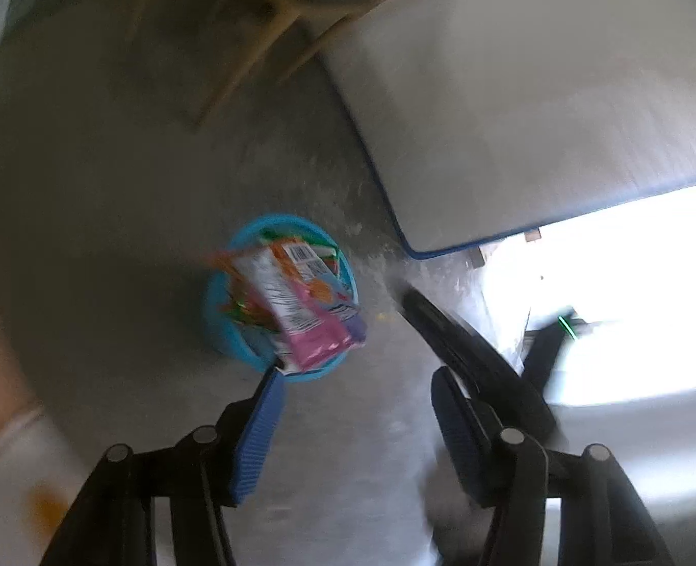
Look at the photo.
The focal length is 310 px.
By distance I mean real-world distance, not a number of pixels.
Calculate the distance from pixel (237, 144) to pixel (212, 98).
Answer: 17.7 centimetres
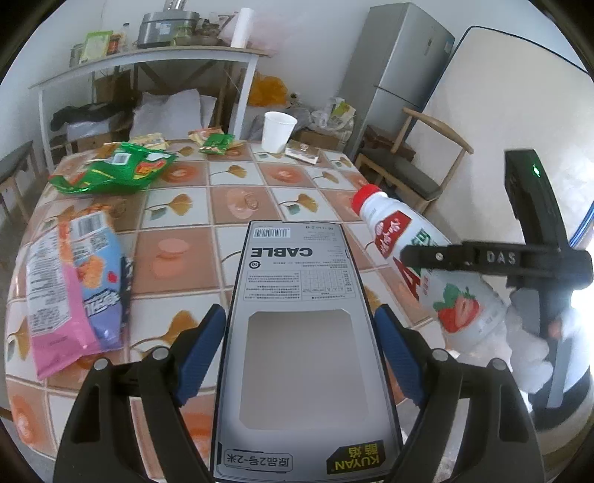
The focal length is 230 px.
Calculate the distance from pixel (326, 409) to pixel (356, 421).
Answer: 1.2 centimetres
